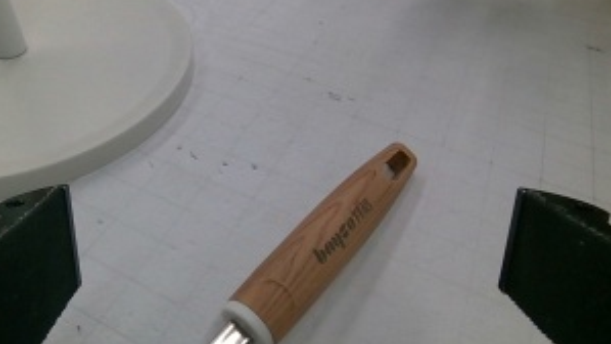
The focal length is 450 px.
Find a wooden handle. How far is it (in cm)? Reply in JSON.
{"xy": [303, 265], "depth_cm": 15.5}
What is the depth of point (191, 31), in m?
0.280
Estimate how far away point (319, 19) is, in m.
0.319
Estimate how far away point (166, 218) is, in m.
0.194
